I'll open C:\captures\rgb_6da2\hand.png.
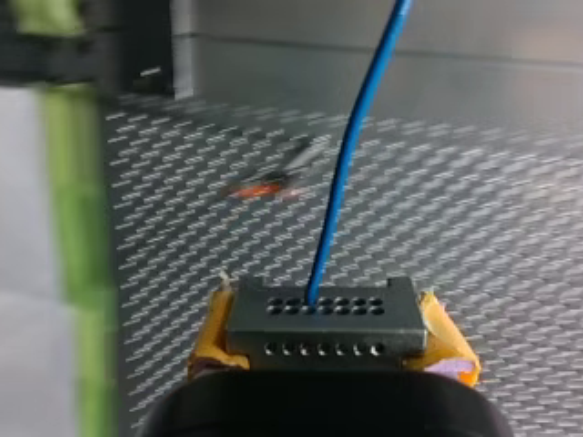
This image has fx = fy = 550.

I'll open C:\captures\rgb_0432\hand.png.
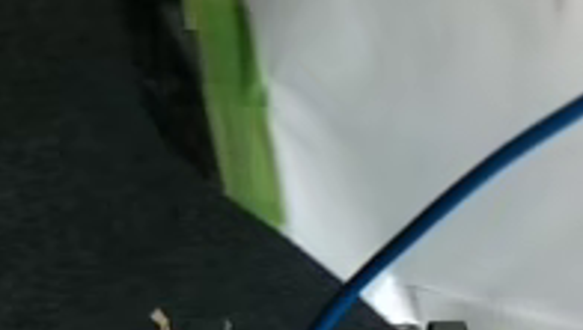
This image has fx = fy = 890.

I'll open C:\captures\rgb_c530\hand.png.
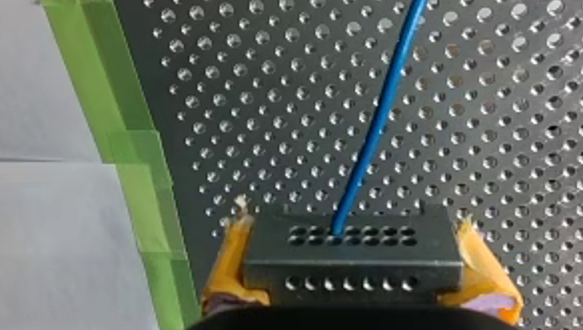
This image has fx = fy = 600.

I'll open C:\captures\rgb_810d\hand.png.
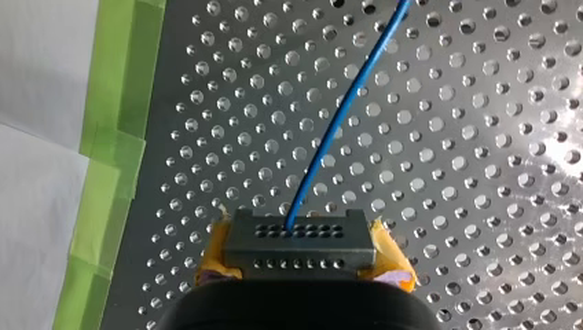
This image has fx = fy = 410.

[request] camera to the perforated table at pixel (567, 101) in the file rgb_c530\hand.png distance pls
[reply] 36.5 cm
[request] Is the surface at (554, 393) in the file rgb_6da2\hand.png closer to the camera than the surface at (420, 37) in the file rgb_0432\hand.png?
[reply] yes
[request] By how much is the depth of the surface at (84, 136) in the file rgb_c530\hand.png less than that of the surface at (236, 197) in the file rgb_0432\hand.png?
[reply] 21.2 cm
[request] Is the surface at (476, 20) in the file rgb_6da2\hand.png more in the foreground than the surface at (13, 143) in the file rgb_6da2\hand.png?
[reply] yes
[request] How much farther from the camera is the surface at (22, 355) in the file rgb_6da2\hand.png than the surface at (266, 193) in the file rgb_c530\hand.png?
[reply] 14.7 cm
